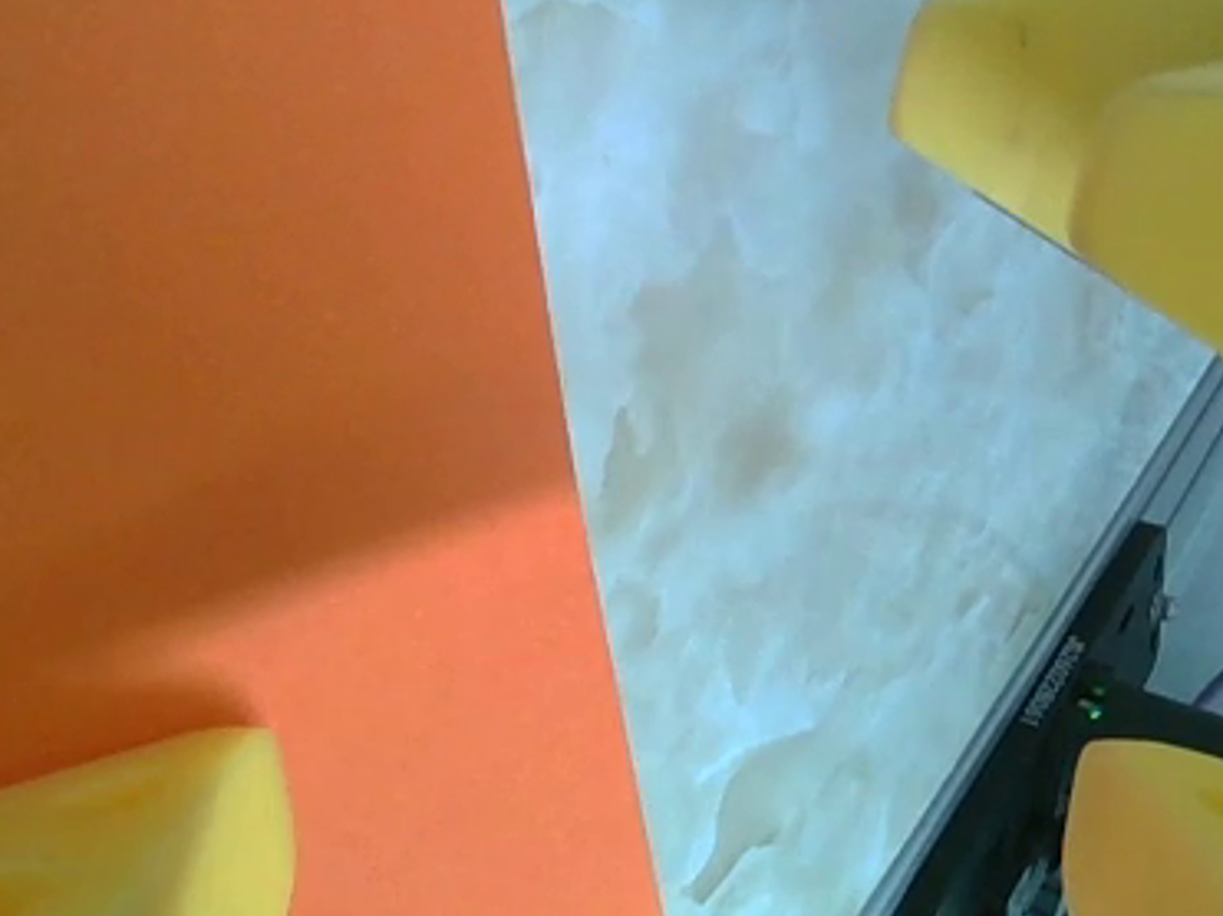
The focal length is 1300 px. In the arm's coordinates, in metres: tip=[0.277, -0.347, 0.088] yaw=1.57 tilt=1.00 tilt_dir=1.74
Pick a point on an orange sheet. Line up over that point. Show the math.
Orange sheet: at (103, 397)
Spot straight below the gripper: (453, 698)
Gap right in the picture ≈ -0.022 m
Gap up in the picture ≈ 0.032 m
Picture right, in the arm's axes = (cos(yaw), sin(yaw)) = (cos(1.57), sin(1.57)) = (0.001, 1.000)
Picture up, in the arm's axes = (-sin(yaw), cos(yaw)) = (-1.000, 0.001)
Move = gap right × picture right + gap up × picture up = -0.022 × (0.001, 1.000) + 0.032 × (-1.000, 0.001) = (-0.032, -0.022) m
Target = tip + move = (0.277, -0.347) + (-0.032, -0.022) = (0.245, -0.369) m
Length of the move = √((-0.032)² + (-0.022)²) = 0.039 m
Lined up already (within 0.02 m)? 0.039 ≥ 0.02, so no
